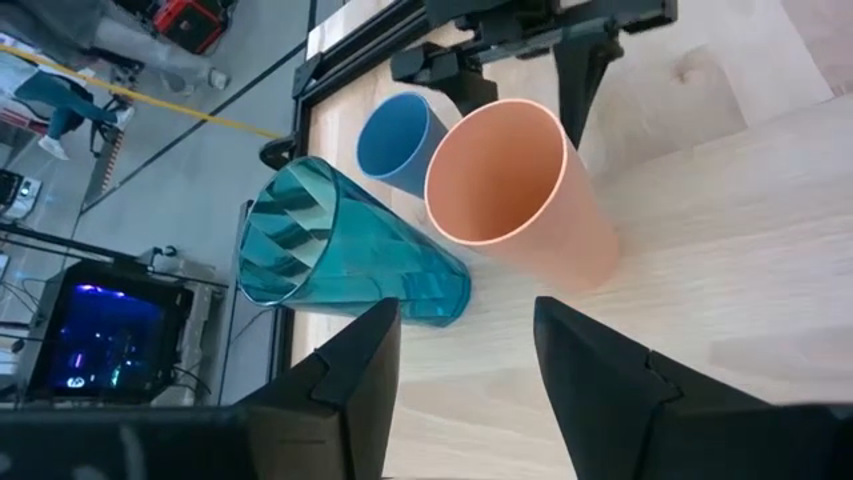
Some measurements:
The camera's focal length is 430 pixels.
which is farther from the gripper fingertips, the orange cup at 508,191 or the blue cup at 404,131?
The blue cup
Is the tall teal translucent faceted tumbler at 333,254 a place that the blue cup at 404,131 reaches by moving closer to the camera or farther from the camera?
Closer
Compared to the tall teal translucent faceted tumbler, is the orange cup at 508,191 more to the left or to the right in this photo?
Right
Ignoring horizontal offset, is the blue cup at 404,131 down or up from the tall teal translucent faceted tumbler in the frame?
Up
